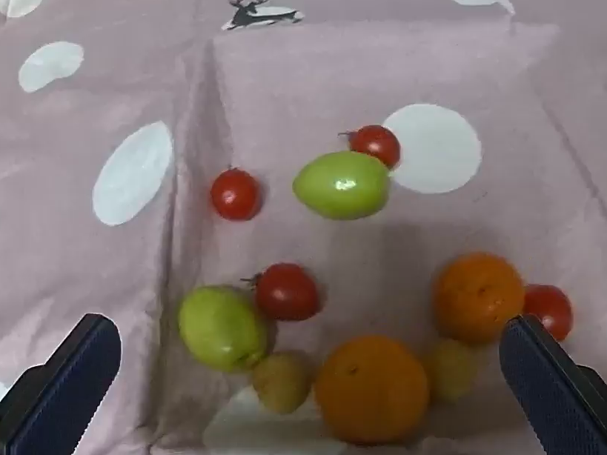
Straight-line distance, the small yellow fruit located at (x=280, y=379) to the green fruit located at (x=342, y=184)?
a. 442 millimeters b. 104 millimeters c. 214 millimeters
b
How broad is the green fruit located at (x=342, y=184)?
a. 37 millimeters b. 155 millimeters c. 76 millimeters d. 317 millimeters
a
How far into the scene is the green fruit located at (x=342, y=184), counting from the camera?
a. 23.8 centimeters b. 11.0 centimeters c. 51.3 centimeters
a
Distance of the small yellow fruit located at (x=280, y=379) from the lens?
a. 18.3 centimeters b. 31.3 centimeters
a
